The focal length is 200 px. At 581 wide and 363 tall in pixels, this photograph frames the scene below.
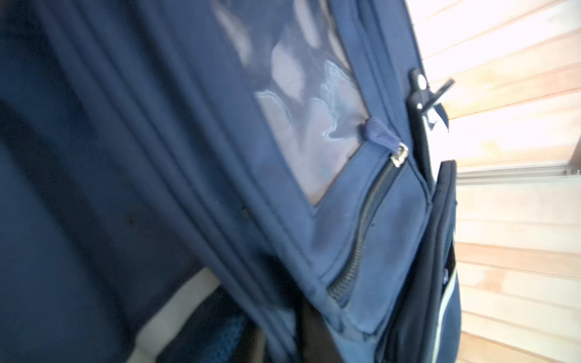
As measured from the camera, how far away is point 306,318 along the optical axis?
2.88 inches

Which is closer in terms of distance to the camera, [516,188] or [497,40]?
[497,40]

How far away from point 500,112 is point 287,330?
2.245 feet

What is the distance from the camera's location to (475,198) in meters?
0.677

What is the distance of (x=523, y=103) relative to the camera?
45.2 centimetres

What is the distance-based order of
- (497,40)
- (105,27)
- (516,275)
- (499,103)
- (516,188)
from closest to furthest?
(105,27), (497,40), (499,103), (516,275), (516,188)

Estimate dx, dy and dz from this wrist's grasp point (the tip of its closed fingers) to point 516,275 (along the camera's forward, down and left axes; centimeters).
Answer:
(46.7, 18.0, -64.3)

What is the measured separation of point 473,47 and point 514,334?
664mm

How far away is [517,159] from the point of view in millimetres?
594

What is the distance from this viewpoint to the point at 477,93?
45.6 centimetres

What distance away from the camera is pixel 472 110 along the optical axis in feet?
1.622

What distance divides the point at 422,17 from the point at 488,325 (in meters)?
0.737

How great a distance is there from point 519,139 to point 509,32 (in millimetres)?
321

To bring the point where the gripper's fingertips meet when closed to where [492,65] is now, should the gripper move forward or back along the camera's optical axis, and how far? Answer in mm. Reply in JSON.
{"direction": "forward", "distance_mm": 307}

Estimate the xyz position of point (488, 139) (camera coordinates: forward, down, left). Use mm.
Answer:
(556, -119, -558)

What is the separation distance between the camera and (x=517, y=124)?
0.498 meters

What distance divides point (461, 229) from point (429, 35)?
1.910 feet

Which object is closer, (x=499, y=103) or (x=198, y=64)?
(x=198, y=64)

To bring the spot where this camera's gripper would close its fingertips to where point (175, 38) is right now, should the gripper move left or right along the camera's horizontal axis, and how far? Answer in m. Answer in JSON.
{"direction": "left", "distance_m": 0.028}

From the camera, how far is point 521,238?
58.1 centimetres

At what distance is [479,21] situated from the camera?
0.347 meters

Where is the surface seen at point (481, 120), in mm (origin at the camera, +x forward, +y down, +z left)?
(510, -154, -495)

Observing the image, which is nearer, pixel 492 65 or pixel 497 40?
pixel 497 40

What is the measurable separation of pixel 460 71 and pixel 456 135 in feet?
0.687

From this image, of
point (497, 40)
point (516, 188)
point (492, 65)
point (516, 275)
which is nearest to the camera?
point (497, 40)

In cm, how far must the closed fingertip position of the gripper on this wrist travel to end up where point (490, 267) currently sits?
80.6

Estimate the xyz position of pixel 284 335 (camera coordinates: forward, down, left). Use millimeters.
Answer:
(74, 51, 0)
